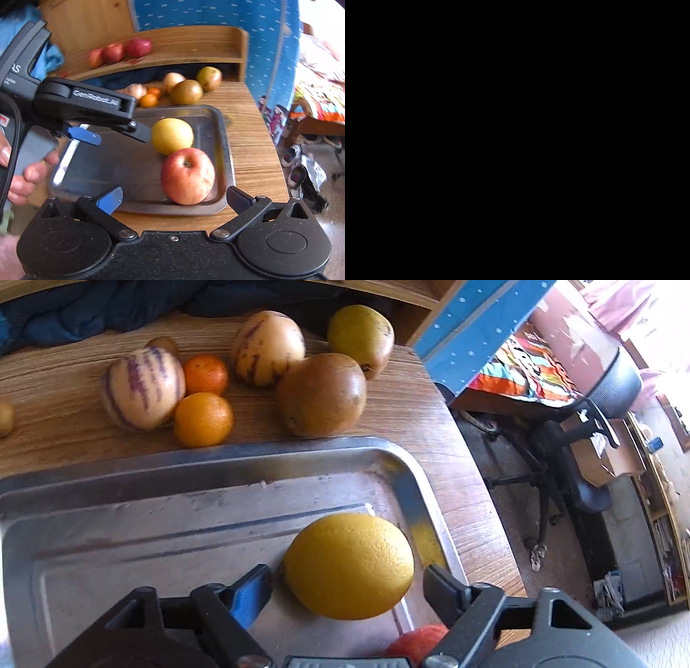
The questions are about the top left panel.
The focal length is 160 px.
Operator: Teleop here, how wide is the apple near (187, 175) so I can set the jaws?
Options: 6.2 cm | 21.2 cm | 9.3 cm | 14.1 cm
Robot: 6.2 cm
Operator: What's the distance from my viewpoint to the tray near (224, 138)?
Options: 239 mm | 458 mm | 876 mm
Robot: 239 mm
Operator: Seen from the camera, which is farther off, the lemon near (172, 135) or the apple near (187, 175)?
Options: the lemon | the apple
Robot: the lemon
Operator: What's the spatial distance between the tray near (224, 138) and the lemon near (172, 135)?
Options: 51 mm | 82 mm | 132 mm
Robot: 82 mm
